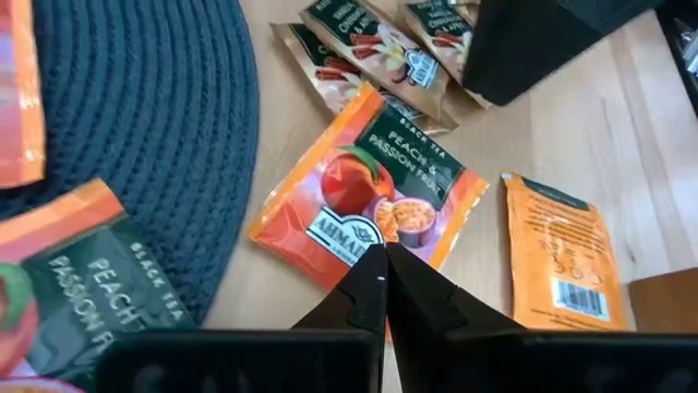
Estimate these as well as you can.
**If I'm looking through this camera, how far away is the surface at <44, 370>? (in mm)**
I'd estimate 79 mm.

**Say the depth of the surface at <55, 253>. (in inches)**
I'd say 3.5 in.

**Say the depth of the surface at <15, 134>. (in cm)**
Depth: 9.8 cm.

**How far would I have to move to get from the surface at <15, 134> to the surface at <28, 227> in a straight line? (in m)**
Straight line: 0.029 m.

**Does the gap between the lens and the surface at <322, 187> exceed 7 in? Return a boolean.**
false

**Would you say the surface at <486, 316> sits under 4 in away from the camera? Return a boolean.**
true

